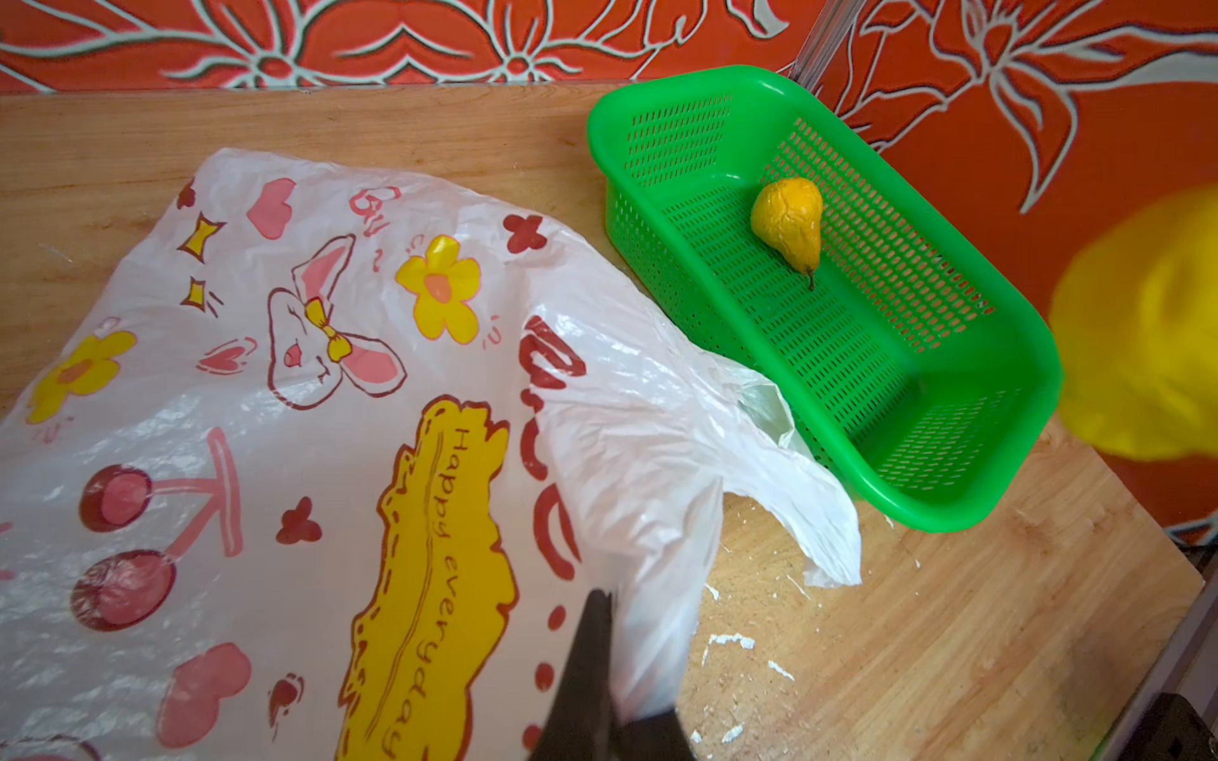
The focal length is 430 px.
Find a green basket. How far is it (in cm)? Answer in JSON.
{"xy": [911, 363], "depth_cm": 42.6}
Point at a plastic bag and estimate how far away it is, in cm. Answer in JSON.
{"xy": [247, 609], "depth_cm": 20.4}
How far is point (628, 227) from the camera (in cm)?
35.2
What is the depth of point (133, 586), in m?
0.193
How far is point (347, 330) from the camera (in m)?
0.228
